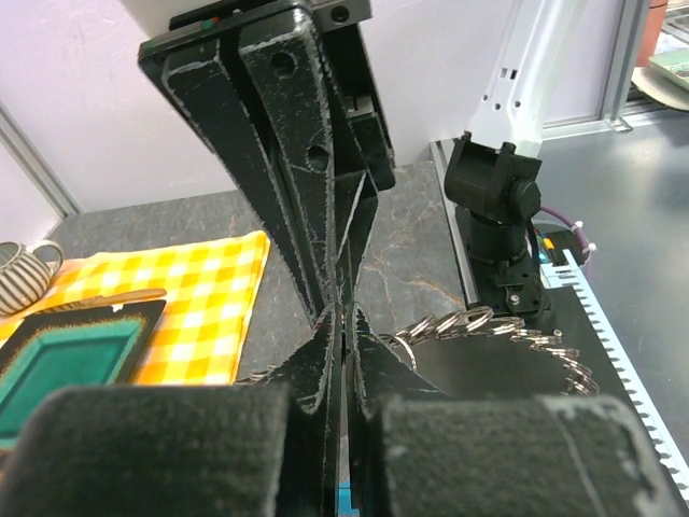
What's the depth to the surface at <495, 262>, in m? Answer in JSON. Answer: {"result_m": 0.478}
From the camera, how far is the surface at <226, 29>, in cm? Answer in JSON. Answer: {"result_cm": 12.9}
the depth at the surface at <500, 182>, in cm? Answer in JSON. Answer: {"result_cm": 39.3}
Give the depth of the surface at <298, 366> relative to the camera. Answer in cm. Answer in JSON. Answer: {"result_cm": 9.1}
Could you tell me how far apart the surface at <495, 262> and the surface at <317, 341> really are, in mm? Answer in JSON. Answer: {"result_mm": 409}
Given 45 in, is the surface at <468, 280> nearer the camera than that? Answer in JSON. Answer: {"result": true}
